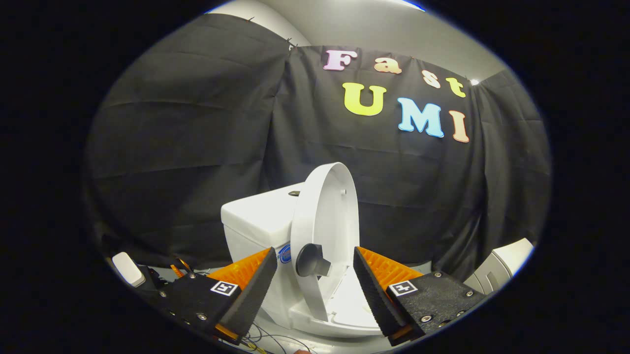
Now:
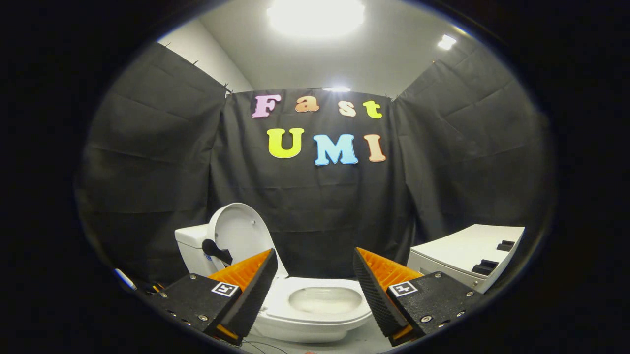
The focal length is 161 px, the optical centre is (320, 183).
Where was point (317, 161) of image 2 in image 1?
[400, 125]
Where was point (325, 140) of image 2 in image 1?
[410, 104]
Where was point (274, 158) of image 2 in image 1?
[350, 113]
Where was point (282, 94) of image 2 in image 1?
[357, 52]
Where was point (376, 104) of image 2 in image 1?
[459, 83]
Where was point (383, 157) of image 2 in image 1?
[466, 138]
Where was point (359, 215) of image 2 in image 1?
[432, 196]
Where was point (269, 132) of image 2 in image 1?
[346, 85]
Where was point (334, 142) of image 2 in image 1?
[421, 109]
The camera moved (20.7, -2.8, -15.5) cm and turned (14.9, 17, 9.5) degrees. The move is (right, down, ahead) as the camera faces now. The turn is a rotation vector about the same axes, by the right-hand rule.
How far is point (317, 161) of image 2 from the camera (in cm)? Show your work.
In image 1: (400, 125)
Lens distortion: too large to triangulate
Depth ~ 126.0 cm
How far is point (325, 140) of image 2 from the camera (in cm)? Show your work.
In image 1: (410, 104)
Lens distortion: too large to triangulate
Depth ~ 130.9 cm
